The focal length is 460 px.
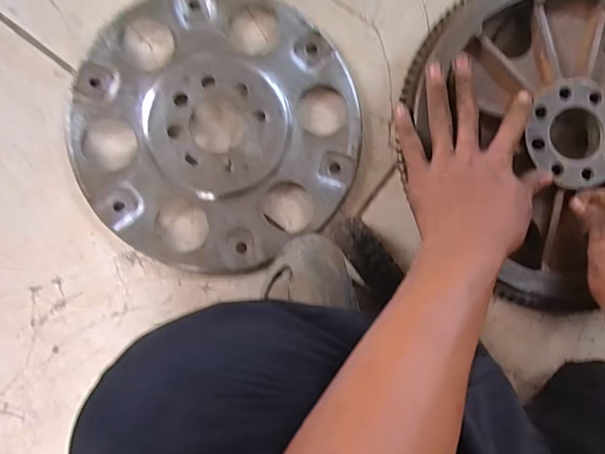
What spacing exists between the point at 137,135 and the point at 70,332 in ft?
0.628

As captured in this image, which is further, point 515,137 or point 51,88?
point 51,88

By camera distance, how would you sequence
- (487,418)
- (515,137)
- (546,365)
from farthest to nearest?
(546,365)
(515,137)
(487,418)

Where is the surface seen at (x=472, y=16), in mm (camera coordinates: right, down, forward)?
(155, -190, 414)

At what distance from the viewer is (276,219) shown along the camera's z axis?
44.6 centimetres

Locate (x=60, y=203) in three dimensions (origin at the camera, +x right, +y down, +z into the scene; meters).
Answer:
(-0.219, -0.020, 0.448)

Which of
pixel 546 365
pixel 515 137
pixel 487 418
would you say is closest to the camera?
pixel 487 418

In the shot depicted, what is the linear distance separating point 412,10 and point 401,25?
0.021m

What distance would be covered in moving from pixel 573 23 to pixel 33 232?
53.7 centimetres

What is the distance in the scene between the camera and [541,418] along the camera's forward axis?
1.216ft

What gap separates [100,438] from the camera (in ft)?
0.776

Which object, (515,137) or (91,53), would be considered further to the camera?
(91,53)

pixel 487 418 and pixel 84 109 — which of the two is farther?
pixel 84 109

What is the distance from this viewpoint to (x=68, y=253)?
1.462 ft

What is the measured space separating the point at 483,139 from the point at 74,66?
38.2cm

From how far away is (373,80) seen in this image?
1.495 feet

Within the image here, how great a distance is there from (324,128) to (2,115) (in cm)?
29.2

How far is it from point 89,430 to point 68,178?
10.77 inches

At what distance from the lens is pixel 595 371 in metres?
0.394

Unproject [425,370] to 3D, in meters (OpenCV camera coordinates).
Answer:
(0.068, 0.078, 0.241)

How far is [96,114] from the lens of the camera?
444mm

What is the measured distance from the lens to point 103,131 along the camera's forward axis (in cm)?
44.3

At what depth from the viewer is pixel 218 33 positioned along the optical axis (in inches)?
17.71
